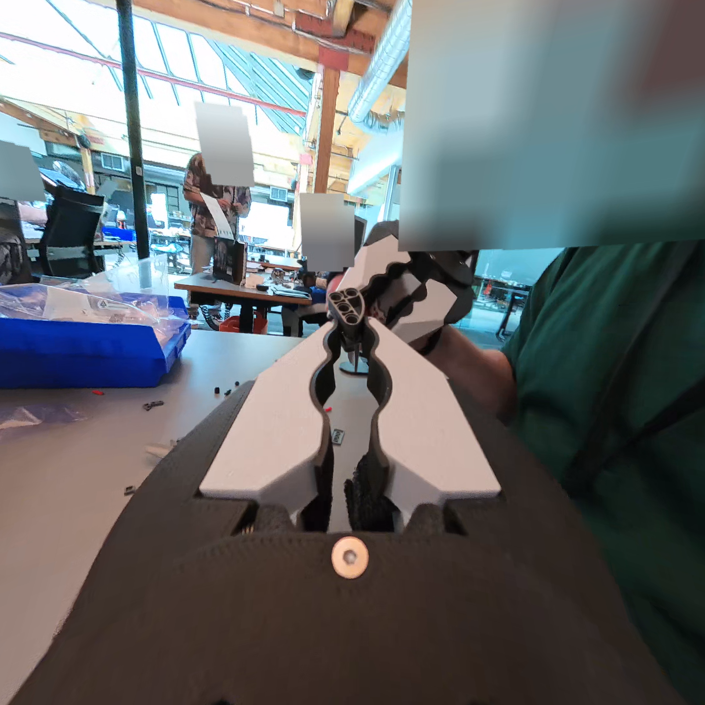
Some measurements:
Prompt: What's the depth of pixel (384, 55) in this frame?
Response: 268.1 cm

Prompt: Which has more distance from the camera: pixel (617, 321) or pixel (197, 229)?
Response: pixel (197, 229)

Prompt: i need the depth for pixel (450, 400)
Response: 8.7 cm

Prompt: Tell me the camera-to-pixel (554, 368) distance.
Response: 29.9 cm

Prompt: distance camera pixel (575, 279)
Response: 30.3 cm

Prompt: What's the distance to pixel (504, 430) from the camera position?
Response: 7.7 cm

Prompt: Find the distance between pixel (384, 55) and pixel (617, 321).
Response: 360.4 cm

